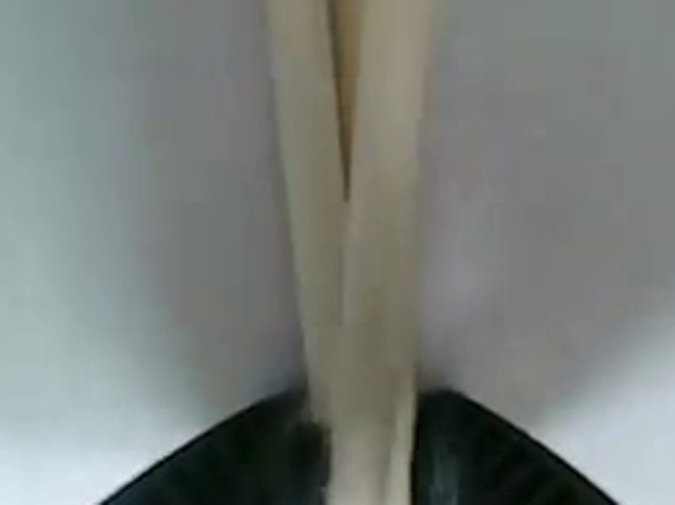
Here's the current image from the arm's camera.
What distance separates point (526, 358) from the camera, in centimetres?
Approximately 12.2 centimetres.

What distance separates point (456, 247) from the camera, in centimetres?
Approximately 11.7 centimetres.

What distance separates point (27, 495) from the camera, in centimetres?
Approximately 12.5 centimetres.

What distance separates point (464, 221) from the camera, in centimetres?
Approximately 11.7 centimetres.

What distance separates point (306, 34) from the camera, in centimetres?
Approximately 10.9 centimetres.

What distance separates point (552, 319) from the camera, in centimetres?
Approximately 12.0 centimetres.

